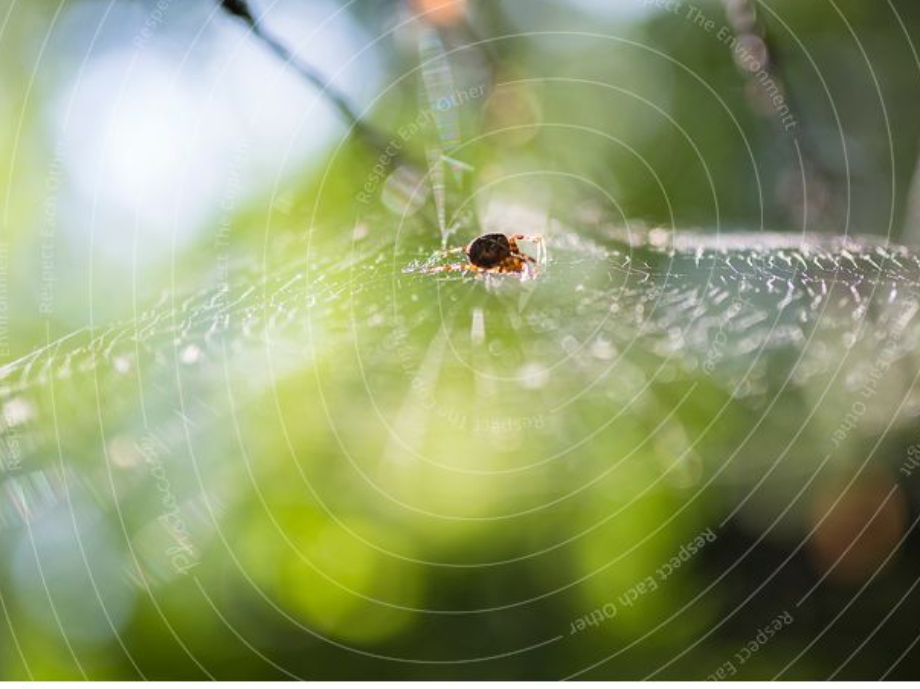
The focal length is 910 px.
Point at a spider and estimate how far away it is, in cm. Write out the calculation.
Pixel: (496, 256)
Endpoints: (424, 269), (540, 253)
Span in the image = √((540 - 424)² + (269 - 253)²) = 117 px
Actual span ≈ 1.8 cm
Distance from the camera = focal length · actual span / span in the image = 910 · 1.8 / 117 = 14.0 cm
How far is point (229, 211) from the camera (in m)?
0.143
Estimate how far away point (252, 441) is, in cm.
14.4
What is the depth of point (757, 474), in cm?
14.1
